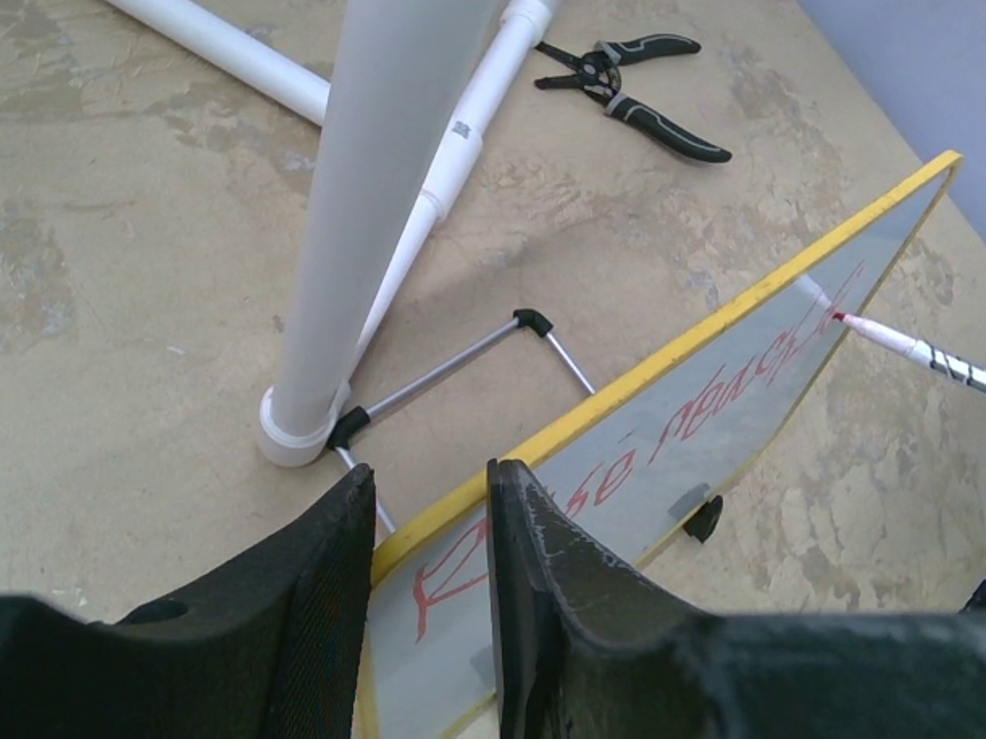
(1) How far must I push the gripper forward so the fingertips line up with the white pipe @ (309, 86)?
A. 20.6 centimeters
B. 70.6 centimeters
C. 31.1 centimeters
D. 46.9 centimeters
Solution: C.
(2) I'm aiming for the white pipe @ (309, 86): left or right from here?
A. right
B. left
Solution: B.
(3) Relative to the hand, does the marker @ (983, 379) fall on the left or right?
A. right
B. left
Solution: A.
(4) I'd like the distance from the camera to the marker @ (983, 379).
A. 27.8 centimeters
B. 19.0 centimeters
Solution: A.
